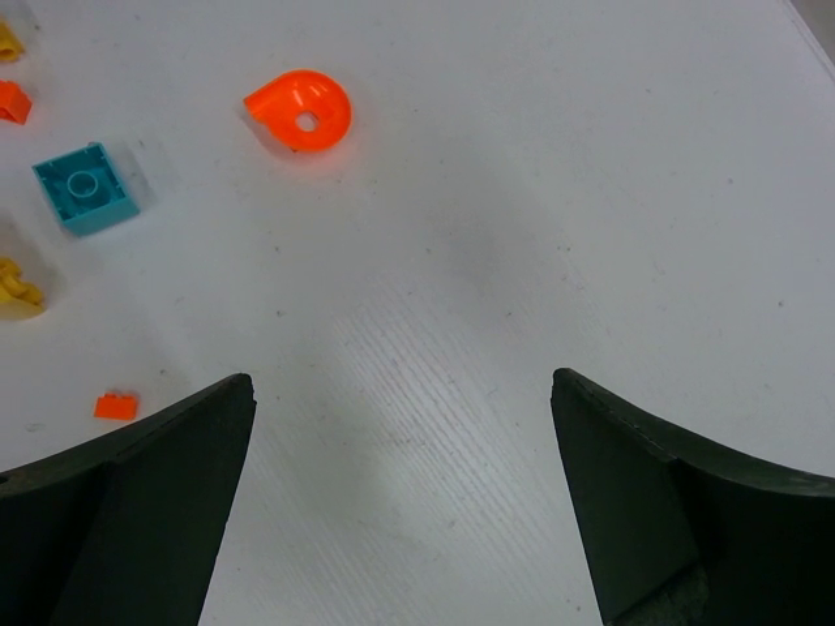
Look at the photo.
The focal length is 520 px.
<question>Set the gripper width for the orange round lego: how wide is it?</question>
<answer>4.5 cm</answer>
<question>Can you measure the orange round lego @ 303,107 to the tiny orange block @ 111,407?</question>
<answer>18.1 cm</answer>
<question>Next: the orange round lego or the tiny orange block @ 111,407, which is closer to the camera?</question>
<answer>The tiny orange block</answer>
